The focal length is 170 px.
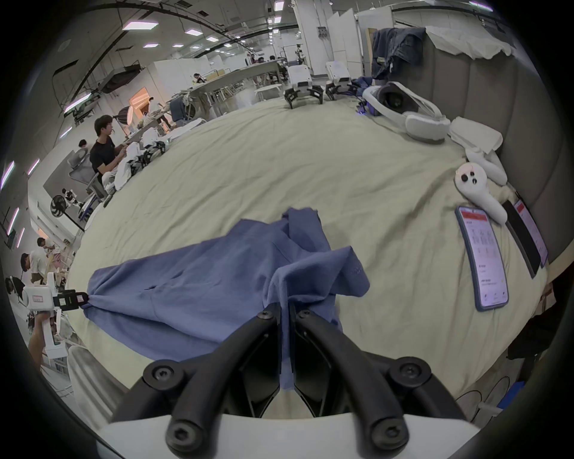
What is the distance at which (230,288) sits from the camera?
0.179 metres

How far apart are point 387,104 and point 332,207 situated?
510 millimetres

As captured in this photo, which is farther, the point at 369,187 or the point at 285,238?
the point at 369,187

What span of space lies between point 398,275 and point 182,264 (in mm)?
285

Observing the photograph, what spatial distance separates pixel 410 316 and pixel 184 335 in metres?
0.258

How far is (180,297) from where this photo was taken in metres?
0.179

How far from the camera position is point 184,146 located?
0.629 metres

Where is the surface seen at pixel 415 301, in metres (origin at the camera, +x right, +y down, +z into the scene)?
(0.136, 0.076, 0.136)

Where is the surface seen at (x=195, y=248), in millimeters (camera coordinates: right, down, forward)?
(-136, 28, 230)

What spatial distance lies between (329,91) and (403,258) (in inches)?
28.48

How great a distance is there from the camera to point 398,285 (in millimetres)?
152

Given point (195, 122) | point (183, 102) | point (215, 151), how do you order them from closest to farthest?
point (215, 151), point (195, 122), point (183, 102)

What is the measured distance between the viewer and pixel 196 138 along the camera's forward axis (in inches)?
25.08

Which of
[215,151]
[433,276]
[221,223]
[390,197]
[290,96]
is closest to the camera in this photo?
[433,276]

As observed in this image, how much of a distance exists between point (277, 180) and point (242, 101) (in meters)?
4.833

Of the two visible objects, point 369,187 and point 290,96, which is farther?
point 290,96

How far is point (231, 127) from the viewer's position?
1.883ft

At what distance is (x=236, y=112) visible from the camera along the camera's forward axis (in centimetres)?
75.1

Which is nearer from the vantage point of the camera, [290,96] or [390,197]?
[390,197]

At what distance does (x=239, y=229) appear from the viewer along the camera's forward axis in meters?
0.237

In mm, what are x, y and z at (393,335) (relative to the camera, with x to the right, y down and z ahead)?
(104, 103, 124)

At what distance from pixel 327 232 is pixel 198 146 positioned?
604 mm

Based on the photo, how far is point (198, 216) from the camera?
28.6 cm
